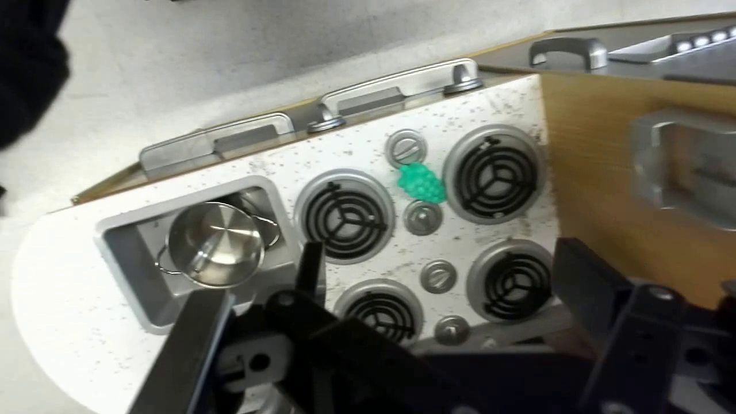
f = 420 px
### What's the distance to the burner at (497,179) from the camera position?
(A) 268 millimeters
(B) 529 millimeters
B

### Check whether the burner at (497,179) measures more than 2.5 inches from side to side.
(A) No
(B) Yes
B

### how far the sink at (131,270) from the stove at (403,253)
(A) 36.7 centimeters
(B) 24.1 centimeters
A

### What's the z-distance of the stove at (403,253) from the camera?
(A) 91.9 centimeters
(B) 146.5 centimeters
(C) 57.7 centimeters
C

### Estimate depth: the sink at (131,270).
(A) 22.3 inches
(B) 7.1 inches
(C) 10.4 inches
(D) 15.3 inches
A

